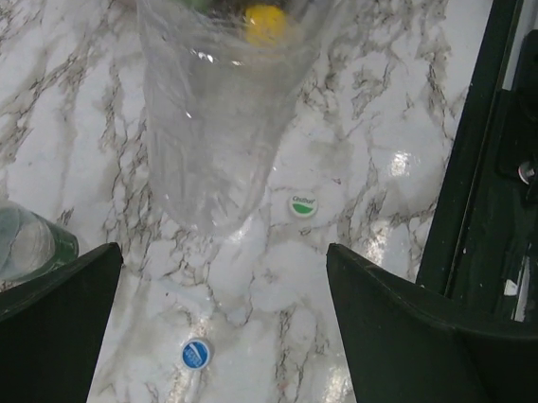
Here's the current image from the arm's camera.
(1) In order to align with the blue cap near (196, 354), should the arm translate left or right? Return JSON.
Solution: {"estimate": "left"}
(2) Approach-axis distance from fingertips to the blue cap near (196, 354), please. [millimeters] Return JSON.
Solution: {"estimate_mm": 38}
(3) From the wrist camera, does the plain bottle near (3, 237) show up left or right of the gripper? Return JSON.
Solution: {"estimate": "left"}
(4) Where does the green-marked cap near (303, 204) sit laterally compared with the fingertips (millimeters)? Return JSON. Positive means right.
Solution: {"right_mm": 79}
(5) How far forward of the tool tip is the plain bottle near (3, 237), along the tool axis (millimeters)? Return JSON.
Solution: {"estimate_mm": 66}
